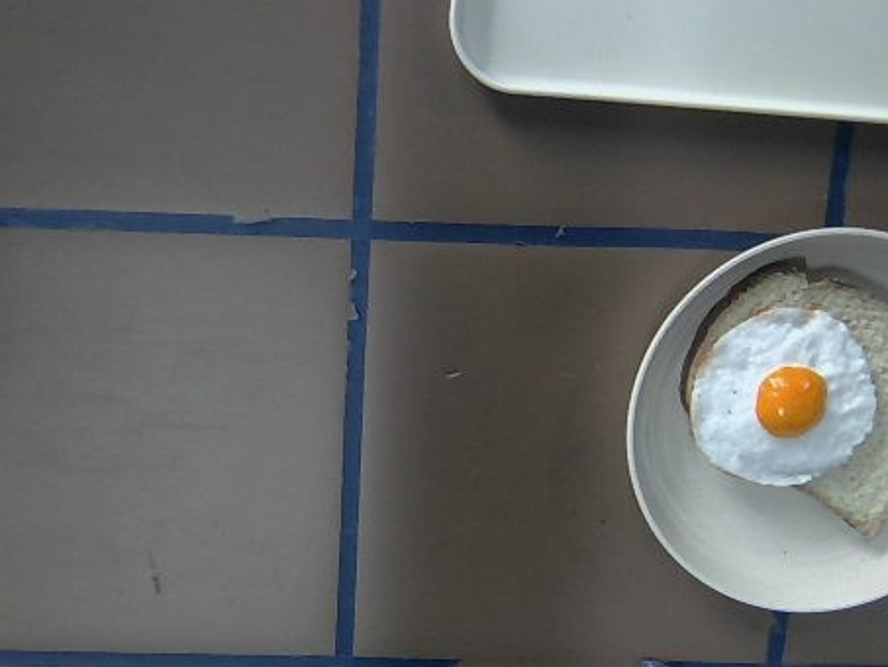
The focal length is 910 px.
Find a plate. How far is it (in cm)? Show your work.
Pixel: (767, 546)
Edge pixels: (823, 230), (823, 609)
Span in the image = 609 - 230 = 379 px
Actual span ≈ 19.9 cm
Distance = focal length · actual span / span in the image = 910 · 19.9 / 379 = 47.8 cm
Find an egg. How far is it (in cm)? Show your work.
Pixel: (785, 403)
Edge pixels: (696, 441), (866, 356)
Span in the image = √((866 - 696)² + (441 - 356)²) = 190 px
Actual span ≈ 9.4 cm
Distance = focal length · actual span / span in the image = 910 · 9.4 / 190 = 45.0 cm
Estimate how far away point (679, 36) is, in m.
0.444
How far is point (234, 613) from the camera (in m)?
0.498
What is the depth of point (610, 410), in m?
0.482
